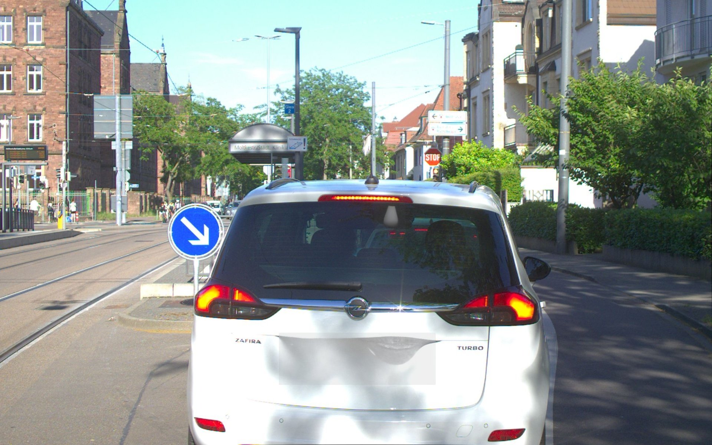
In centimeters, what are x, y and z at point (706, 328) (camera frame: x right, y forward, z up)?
(442, 1588, -137)

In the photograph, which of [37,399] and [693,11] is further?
[693,11]

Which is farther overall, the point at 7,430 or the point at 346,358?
the point at 7,430

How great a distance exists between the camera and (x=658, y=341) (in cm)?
1451

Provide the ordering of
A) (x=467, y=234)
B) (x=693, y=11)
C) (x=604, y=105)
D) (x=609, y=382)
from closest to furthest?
(x=467, y=234) < (x=609, y=382) < (x=604, y=105) < (x=693, y=11)

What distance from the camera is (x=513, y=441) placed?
226 inches

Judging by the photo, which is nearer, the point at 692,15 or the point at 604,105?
the point at 604,105

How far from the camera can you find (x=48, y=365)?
11.8m

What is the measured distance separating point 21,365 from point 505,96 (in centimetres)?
5699

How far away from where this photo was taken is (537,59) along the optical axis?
66.2 m

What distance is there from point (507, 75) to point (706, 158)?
39.1 metres

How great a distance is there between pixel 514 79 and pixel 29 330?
54.1 m

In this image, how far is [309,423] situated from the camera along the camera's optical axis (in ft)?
19.0

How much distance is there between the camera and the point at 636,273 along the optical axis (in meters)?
26.0

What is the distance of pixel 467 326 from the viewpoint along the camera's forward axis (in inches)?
228

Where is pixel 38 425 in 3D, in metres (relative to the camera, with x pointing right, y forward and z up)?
(-2.13, 8.58, -1.39)

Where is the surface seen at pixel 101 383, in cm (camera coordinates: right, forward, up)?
(-210, 1058, -137)

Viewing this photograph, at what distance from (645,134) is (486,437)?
2548 centimetres

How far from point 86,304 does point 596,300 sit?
788 centimetres

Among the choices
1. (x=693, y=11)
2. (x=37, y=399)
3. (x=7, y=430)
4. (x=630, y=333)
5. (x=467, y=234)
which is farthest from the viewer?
(x=693, y=11)

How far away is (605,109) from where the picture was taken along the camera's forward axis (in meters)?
30.3

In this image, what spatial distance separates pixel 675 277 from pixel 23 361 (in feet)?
51.1

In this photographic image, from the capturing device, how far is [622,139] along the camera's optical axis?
3366 centimetres
